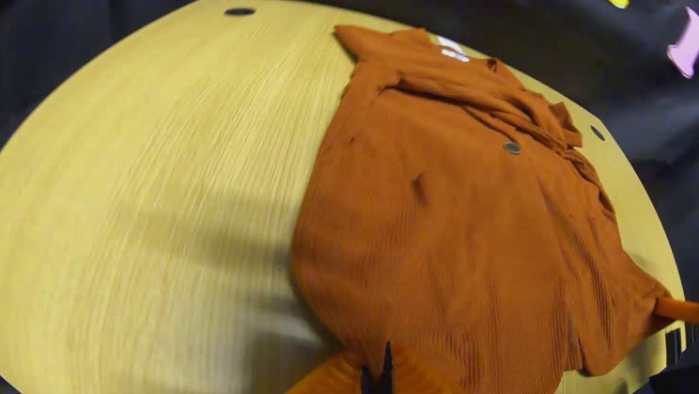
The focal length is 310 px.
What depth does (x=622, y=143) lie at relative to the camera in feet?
2.219

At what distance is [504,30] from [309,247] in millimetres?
657

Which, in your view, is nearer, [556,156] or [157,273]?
[157,273]

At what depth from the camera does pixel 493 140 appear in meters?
0.324

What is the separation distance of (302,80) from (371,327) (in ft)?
0.917

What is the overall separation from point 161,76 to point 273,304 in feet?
0.986

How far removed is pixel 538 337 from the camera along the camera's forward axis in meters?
0.176

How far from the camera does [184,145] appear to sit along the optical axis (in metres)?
0.216

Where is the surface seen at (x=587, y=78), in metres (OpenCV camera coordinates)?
(0.575, -0.364, 0.522)

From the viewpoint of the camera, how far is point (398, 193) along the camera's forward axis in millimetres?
229

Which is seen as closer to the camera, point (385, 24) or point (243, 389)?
point (243, 389)

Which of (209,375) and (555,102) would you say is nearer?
(209,375)

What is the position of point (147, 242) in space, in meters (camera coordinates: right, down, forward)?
(-0.135, 0.029, 0.164)

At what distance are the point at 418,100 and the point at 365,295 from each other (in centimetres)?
26.4

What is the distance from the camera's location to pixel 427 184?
24.2cm

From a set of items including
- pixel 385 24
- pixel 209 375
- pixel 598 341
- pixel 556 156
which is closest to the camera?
pixel 209 375

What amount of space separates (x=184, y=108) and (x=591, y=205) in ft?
1.647

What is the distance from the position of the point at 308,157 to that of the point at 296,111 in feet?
0.215

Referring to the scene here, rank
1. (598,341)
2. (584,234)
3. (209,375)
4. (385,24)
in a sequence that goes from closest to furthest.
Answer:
1. (209,375)
2. (598,341)
3. (584,234)
4. (385,24)

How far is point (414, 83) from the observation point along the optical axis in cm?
32.7

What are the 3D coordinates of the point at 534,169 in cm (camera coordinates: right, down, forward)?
(21.8, -4.2, 31.0)

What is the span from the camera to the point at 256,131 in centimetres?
24.2

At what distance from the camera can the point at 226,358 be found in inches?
5.30
